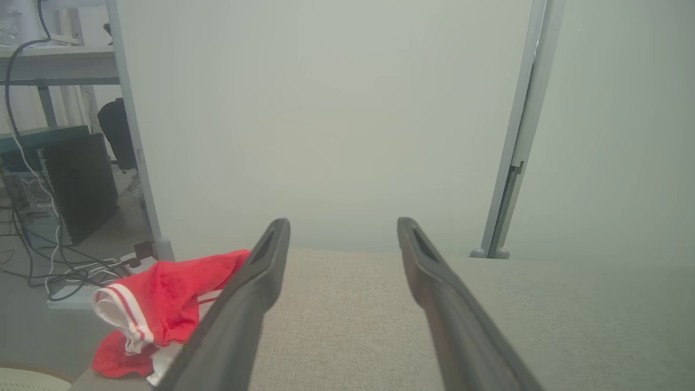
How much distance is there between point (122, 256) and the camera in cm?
115.5

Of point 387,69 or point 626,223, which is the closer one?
point 387,69

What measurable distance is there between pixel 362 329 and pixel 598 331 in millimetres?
295

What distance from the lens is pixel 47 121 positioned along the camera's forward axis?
1287 mm

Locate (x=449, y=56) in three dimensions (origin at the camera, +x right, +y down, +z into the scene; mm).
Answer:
(239, -327, 644)

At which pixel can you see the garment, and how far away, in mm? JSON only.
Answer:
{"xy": [165, 304], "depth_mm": 269}

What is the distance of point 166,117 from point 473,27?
0.78 metres

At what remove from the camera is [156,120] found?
693 mm

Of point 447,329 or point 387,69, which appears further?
point 387,69

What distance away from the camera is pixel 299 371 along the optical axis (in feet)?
0.88

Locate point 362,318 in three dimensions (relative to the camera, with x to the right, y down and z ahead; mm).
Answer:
(19, 157, 336)

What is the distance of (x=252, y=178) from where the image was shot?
743 millimetres

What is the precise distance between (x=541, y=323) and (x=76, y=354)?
3.606 ft

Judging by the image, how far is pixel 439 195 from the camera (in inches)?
29.54

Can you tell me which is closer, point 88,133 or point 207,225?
point 207,225

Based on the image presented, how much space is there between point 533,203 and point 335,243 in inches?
22.57

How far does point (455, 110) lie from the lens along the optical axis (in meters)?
0.68

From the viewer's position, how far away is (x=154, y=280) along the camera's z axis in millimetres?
280
